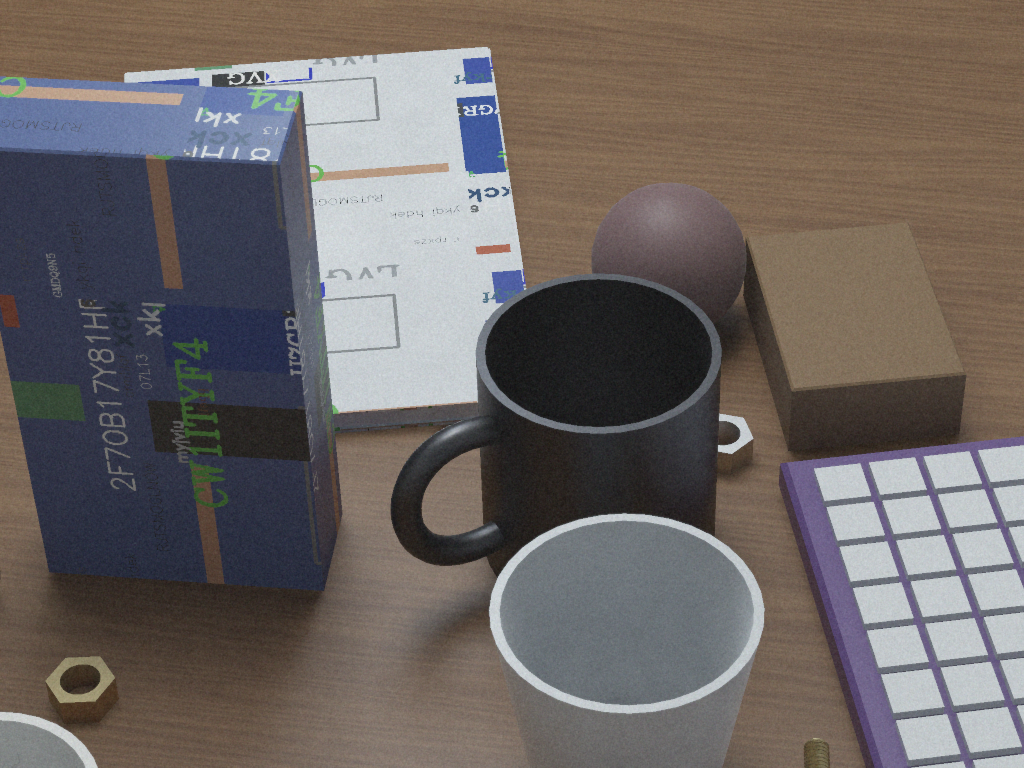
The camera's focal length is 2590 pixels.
The camera is separated from the ball at (675, 244) by 36.1 inches.
The depth of point (99, 684) is 32.3 inches.
The z-distance from the camera to the mug at (578, 379) is 34.6 inches.
Straight-line distance, the mug at (578, 379) to point (203, 53): 12.1 inches.
The depth of the box at (852, 337) is 35.8 inches.
